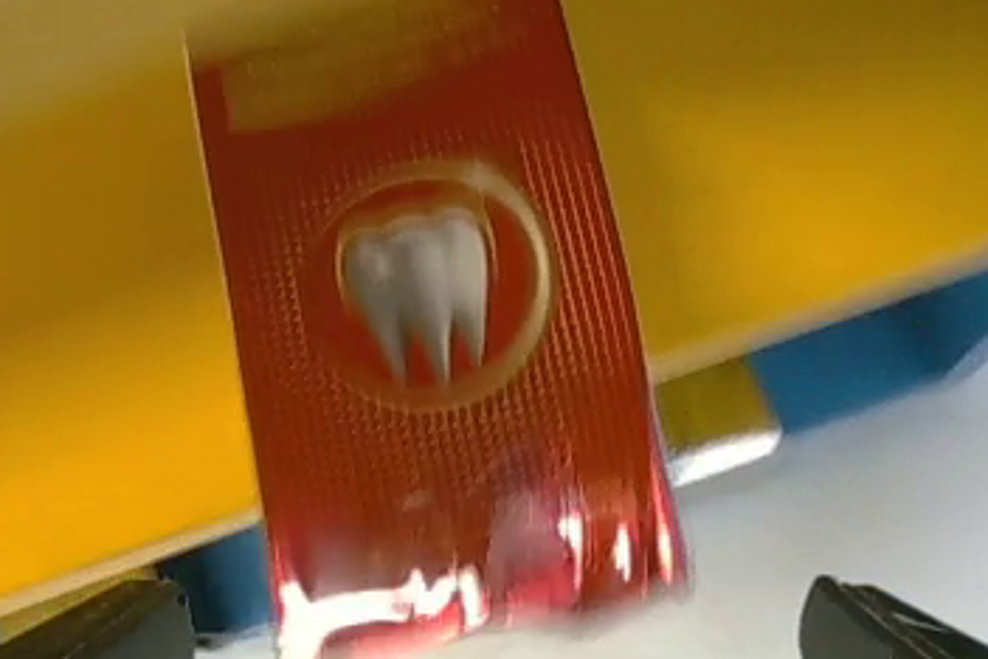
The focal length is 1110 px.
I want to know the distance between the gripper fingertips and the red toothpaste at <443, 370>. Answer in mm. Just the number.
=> 30
